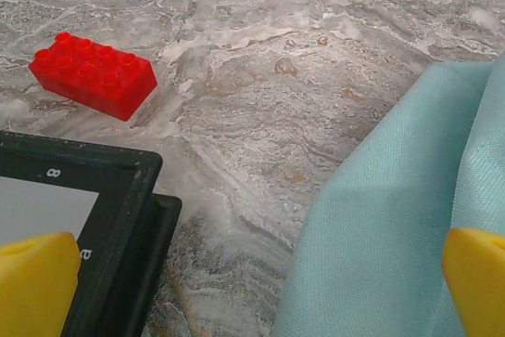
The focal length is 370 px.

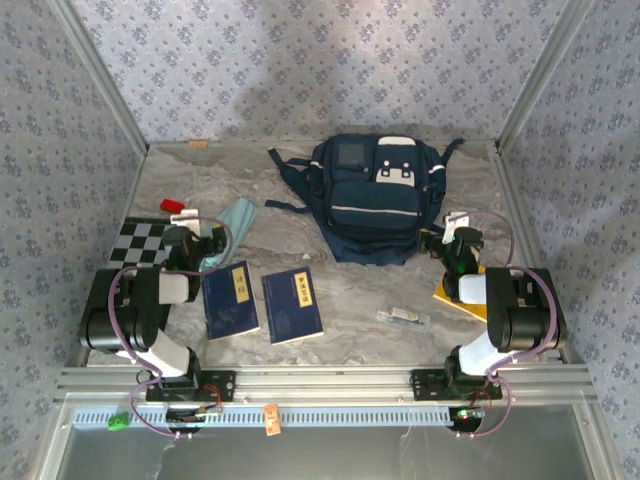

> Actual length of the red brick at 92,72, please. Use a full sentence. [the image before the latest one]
Judging from the image, the red brick at 92,72 is about 6.6 cm long.
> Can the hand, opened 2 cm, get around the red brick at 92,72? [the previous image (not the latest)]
no
